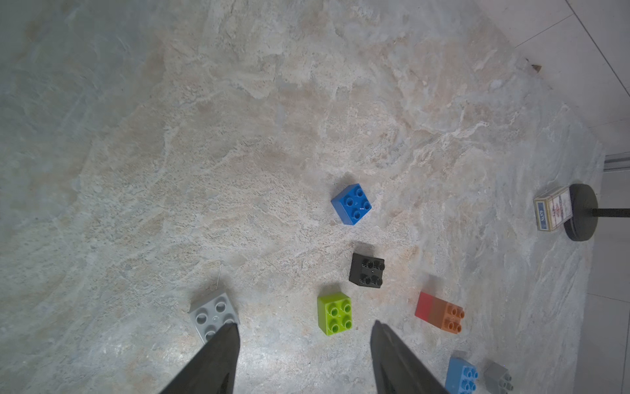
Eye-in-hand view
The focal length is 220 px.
Q1. The blue brick seen at (351, 203) won't move. To reach it, does the lime green brick seen at (335, 304) go up or down in the image? Format: JSON
A1. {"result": "up"}

Q2. Which way in the frame, right or left, does the lime green brick seen at (335, 304) need to be nudged to align with the gripper? Format: JSON
A2. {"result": "left"}

Q3. Should the blue brick seen at (351, 203) go left or right, in this view, to end up in line with the gripper? Format: JSON
A3. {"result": "left"}

